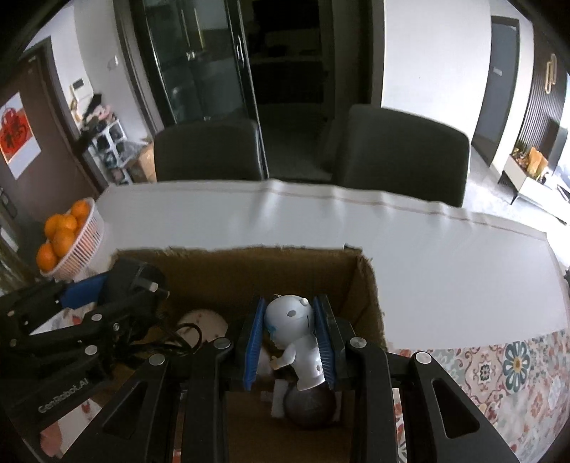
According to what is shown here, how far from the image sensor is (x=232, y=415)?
0.19 metres

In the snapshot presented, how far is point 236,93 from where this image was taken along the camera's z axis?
3.622 feet

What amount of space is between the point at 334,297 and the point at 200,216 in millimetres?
326

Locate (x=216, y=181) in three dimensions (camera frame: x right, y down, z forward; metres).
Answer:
(-0.169, -0.151, 0.487)

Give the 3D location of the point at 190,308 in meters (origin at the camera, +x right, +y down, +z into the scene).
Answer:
(-0.130, 0.085, 0.264)

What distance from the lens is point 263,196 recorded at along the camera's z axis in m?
0.43

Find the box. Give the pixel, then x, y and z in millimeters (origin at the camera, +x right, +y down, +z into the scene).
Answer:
[367, 285], at (53, 27, 140)

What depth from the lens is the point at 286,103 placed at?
2.65 m

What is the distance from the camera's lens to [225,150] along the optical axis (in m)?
0.48

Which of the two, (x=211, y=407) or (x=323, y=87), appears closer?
(x=211, y=407)

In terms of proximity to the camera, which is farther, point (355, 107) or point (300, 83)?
point (300, 83)

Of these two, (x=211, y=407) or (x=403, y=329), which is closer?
(x=211, y=407)

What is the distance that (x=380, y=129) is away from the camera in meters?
0.47

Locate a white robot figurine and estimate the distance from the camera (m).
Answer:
(298, 335), 0.104 m

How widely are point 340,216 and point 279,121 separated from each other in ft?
7.90

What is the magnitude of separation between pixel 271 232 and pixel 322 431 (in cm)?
30.5

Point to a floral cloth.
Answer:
(499, 367)

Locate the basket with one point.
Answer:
(84, 242)

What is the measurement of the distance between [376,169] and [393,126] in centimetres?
13.1

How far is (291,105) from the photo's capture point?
2675 millimetres

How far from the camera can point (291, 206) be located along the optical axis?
408mm
